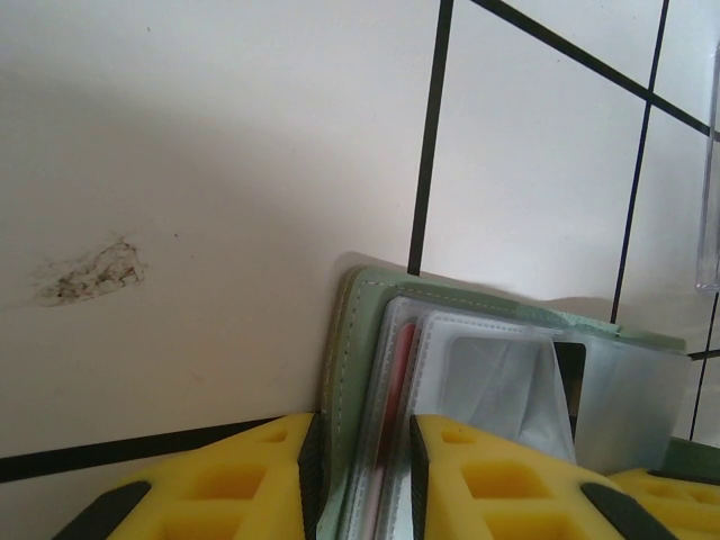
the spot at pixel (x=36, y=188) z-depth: 6 cm.
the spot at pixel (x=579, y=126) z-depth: 13 cm.
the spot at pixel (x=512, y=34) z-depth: 11 cm.
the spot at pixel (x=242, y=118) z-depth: 8 cm.
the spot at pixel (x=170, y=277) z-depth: 8 cm.
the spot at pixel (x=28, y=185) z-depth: 6 cm.
